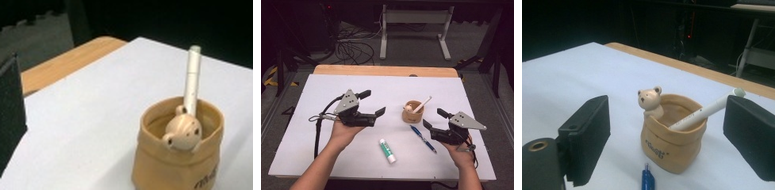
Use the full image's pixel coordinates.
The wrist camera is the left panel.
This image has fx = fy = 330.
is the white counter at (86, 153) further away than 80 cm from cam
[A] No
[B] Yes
A
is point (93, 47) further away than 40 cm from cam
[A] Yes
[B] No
A
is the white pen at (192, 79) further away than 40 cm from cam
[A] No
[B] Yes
A
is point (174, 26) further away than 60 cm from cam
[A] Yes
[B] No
A
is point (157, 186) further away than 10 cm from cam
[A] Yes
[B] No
A
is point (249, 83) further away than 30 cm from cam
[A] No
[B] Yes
B
